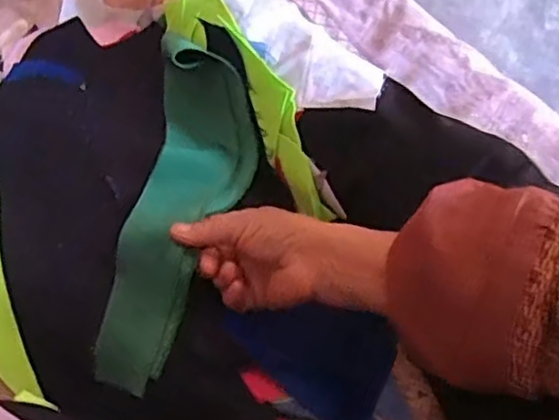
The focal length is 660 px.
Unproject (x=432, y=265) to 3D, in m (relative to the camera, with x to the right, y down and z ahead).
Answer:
(0.096, 0.035, 0.412)

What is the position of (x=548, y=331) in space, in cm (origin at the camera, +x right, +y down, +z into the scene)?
(15.0, 6.8, 37.2)

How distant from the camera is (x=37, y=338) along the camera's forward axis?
47.9 centimetres

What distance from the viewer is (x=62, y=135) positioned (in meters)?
0.569

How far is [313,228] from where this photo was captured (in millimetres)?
457

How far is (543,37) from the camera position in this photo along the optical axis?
1.395m

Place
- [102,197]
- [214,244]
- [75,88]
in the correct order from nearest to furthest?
[214,244] → [102,197] → [75,88]

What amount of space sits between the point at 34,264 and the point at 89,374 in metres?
0.098

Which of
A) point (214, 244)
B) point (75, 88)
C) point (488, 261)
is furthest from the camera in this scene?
point (75, 88)

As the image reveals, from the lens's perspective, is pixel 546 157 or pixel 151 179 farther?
pixel 546 157

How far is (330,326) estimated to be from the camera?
52.1 centimetres

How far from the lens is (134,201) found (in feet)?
1.700

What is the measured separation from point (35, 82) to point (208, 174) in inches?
7.99

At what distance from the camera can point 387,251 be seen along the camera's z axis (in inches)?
17.02

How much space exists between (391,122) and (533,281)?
0.183m

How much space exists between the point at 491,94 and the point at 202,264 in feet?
1.138

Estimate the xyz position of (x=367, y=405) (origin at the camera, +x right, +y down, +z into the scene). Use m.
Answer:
(0.067, 0.149, 0.503)

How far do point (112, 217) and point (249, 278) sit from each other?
12.6 cm

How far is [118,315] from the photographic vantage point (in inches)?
19.01

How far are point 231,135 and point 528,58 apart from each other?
102.6 cm

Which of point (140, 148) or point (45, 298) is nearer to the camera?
point (45, 298)

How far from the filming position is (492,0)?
143.4cm
